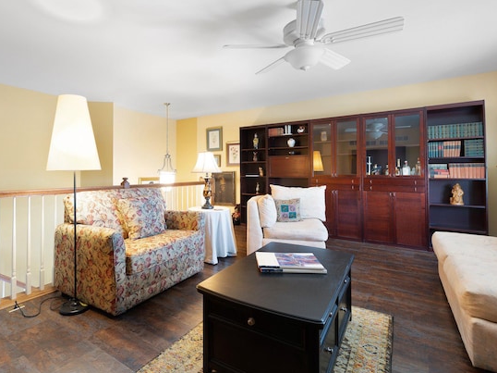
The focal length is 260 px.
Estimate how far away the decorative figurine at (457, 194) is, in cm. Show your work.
Opposite edges: (456, 183), (456, 205)
Real size ≈ 30.1 cm
Apparent size = 205 − 183 = 22 px
Distance from the camera = focal length × real size ÷ apparent size = 260 × 30.1 ÷ 22 = 355.7 cm
